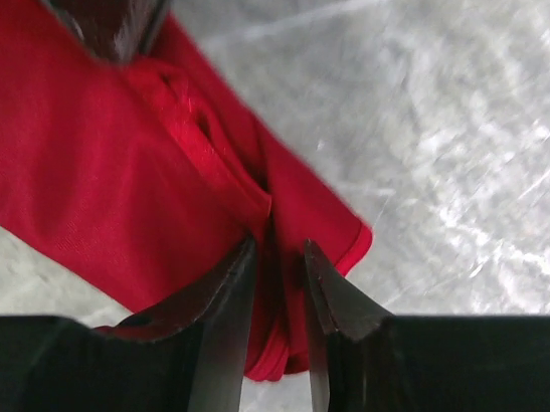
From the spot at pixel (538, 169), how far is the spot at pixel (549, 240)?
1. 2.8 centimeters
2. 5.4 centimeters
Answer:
2.
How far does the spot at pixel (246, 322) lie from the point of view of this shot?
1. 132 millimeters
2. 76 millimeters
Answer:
1.
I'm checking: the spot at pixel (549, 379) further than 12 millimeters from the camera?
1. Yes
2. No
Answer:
1.
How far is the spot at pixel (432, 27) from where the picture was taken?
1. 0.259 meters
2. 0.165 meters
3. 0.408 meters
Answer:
2.
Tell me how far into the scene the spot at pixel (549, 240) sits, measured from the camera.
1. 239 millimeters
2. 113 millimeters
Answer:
1.
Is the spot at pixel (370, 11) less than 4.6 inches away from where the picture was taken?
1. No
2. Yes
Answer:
1.
